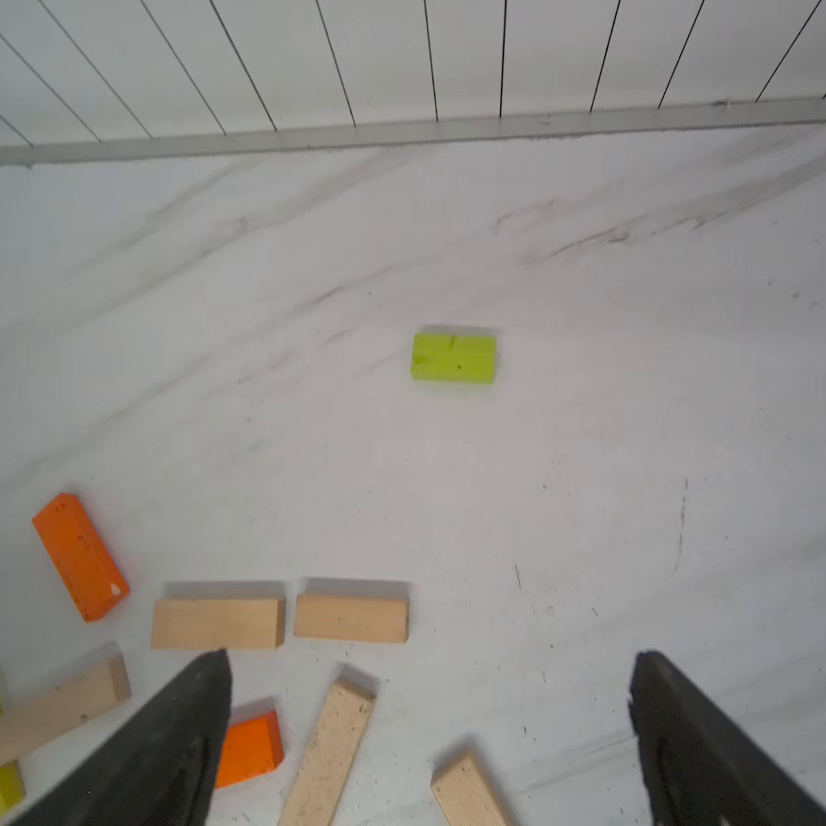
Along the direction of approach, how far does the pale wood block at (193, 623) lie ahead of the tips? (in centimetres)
roughly 16.5 centimetres

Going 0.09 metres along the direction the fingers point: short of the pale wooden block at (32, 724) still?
yes

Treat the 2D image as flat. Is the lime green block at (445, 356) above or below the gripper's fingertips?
above

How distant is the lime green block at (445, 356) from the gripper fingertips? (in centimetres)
roughly 26.8 centimetres

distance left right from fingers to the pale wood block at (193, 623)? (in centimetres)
16.8 centimetres left

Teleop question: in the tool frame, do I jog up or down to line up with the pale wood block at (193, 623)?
down

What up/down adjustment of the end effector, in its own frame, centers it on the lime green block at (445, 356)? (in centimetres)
3.2 centimetres down

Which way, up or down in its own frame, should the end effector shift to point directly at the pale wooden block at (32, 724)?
down

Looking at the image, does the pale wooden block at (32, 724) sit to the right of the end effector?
no

